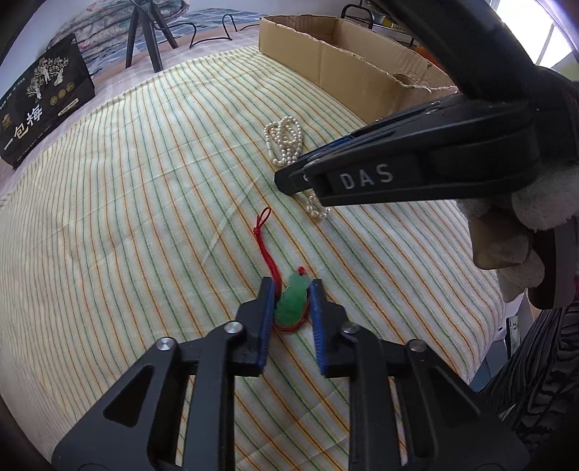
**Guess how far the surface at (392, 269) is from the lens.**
0.130 m.

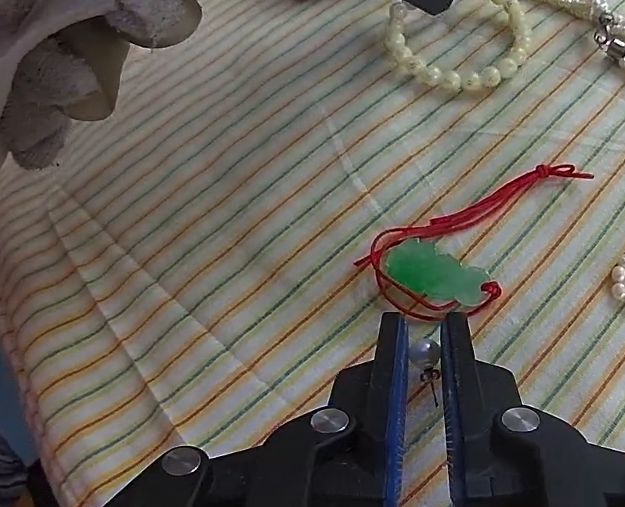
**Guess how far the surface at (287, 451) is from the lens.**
0.077 m.

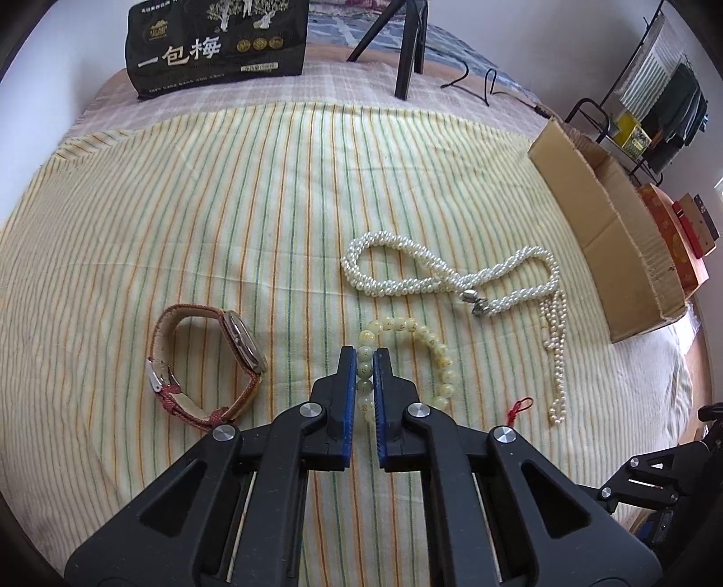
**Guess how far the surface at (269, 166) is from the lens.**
0.181 m.

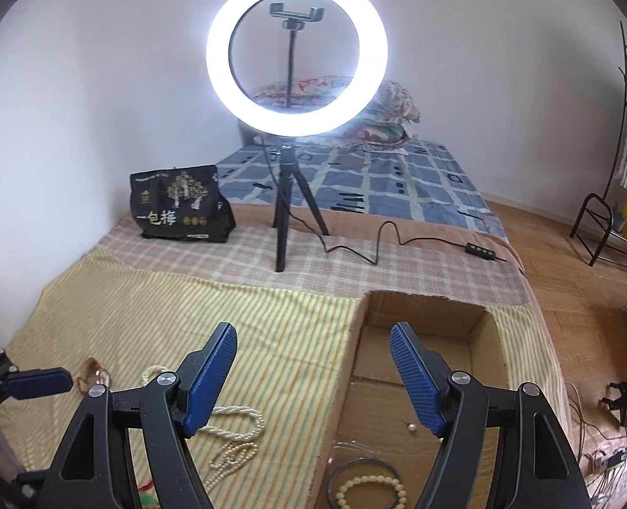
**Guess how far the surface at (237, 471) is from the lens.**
0.185 m.

